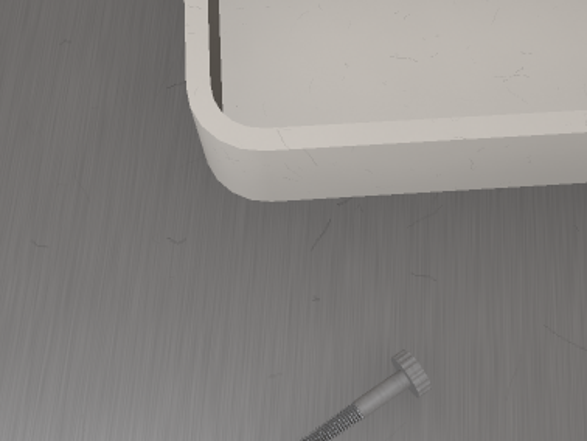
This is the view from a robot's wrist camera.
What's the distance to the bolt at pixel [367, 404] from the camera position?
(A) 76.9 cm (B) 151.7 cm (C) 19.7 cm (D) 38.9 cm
(C) 19.7 cm
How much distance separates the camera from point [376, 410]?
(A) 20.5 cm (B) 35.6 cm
(A) 20.5 cm
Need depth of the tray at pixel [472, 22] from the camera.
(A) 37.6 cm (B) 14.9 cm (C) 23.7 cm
(C) 23.7 cm
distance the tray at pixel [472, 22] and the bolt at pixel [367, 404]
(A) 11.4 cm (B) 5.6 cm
(A) 11.4 cm
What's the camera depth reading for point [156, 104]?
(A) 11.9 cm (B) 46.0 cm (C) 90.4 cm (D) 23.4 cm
(D) 23.4 cm
